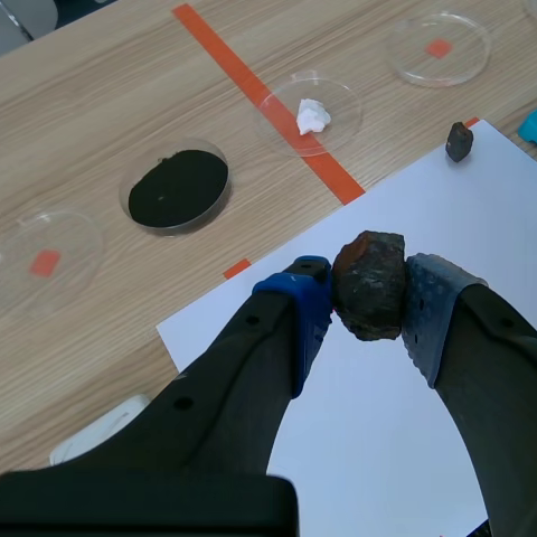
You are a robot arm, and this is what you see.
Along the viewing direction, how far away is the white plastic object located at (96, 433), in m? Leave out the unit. 0.253
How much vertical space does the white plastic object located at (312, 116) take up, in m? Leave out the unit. 0.015
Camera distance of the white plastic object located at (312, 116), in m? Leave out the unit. 0.351
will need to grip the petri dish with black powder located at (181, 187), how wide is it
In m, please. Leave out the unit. 0.086
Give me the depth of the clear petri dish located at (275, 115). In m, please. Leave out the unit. 0.373
